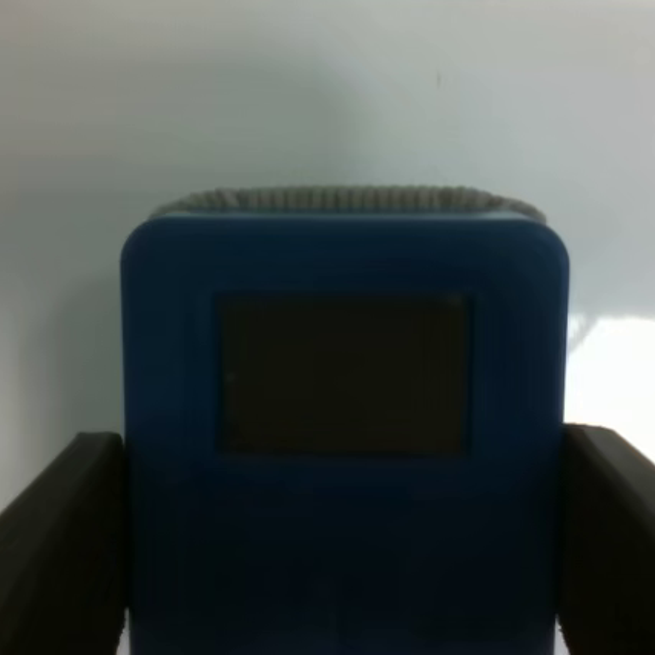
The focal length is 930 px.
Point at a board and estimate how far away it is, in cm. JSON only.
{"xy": [284, 71], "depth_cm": 17.6}
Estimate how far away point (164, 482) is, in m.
0.119
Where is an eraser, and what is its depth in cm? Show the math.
Pixel: (344, 378)
Opposite edges: (126, 422), (562, 422)
Size in the image = 562 - 126 = 436 px
True size ≈ 5.6 cm
Depth = focal length · true size / size in the image = 930 · 5.6 / 436 = 11.9 cm
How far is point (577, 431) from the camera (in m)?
0.115
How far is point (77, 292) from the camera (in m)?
0.181
